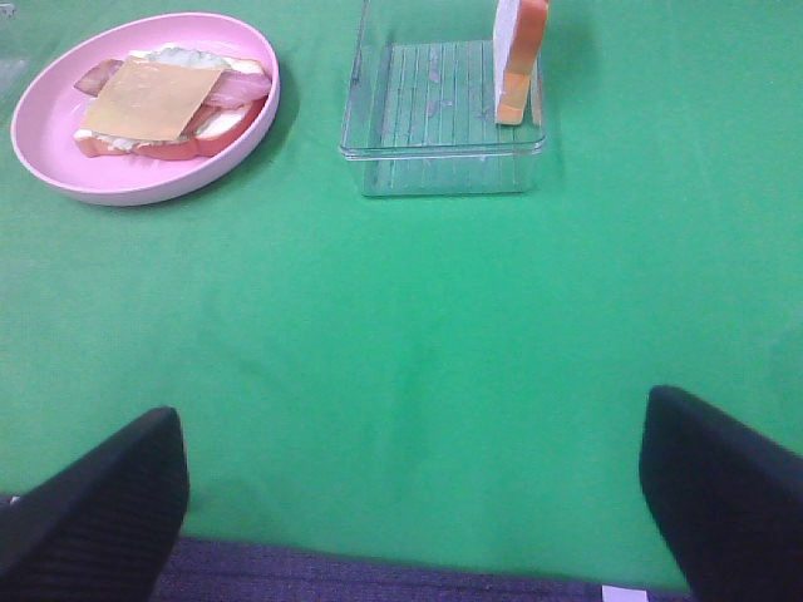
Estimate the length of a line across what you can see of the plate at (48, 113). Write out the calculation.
Physical size ≈ 19.9 cm
Edge pixels: (18, 158), (278, 64)
Apparent size = √((278 - 18)² + (158 - 64)²) = 276 px
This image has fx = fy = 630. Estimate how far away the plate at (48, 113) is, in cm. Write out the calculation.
Distance from the camera = focal length · physical size / apparent size = 630 · 19.9 / 276 = 45.4 cm
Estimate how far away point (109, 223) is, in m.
0.445
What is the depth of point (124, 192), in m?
0.427
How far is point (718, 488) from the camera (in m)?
0.095
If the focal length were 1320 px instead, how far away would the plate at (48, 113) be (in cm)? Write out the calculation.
Distance from the camera = focal length · physical size / apparent size = 1320 · 19.9 / 276 = 95.2 cm
